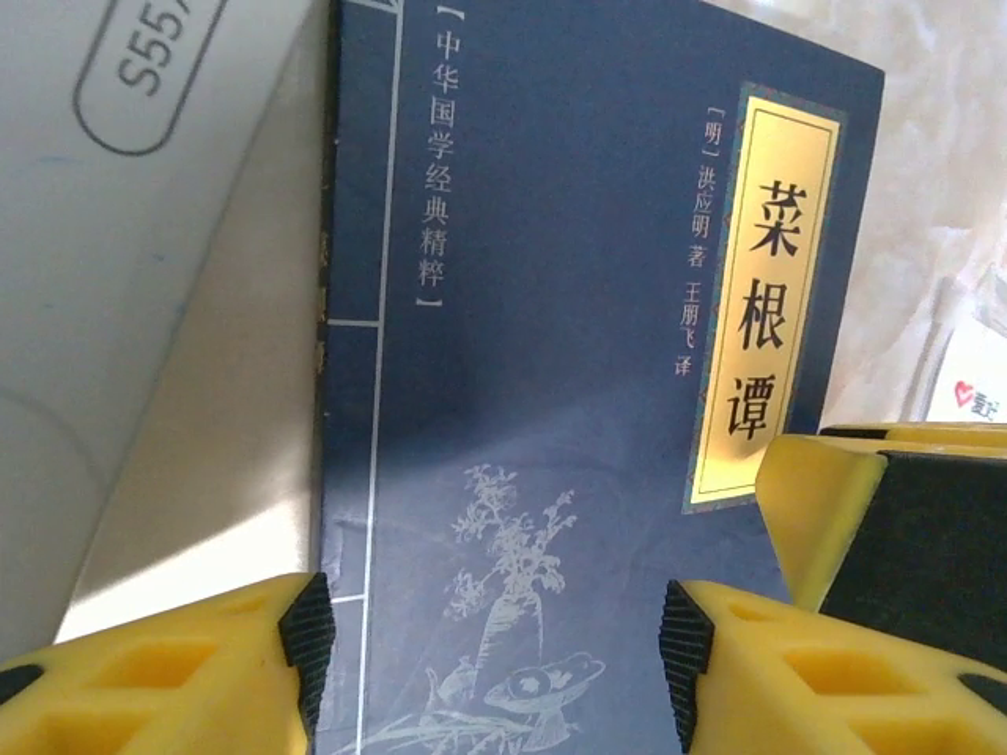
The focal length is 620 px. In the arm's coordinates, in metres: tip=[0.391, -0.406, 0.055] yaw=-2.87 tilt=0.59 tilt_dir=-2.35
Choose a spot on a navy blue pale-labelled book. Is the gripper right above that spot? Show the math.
Navy blue pale-labelled book: pixel (600, 200)
Where the gripper would land: (421, 538)
Error right in the image ≈ 0.037 m
Error up in the image ≈ 0.065 m
Image right, in the arm's axes = (cos(yaw), sin(yaw)) = (cos(-2.87), sin(-2.87)) = (-0.963, -0.268)
Image up, in the arm's axes = (-sin(yaw), cos(yaw)) = (0.268, -0.963)
Move = error right · image right + error up · image up = 0.037 · (-0.963, -0.268) + 0.065 · (0.268, -0.963) = (-0.018, -0.073) m
Goal = tip + move = (0.391, -0.406) + (-0.018, -0.073) = (0.373, -0.479) m
Length of the move = √((-0.018)² + (-0.073)²) = 0.075 m
Lined up (within 0.02 m)? 0.075 ≥ 0.02, so no
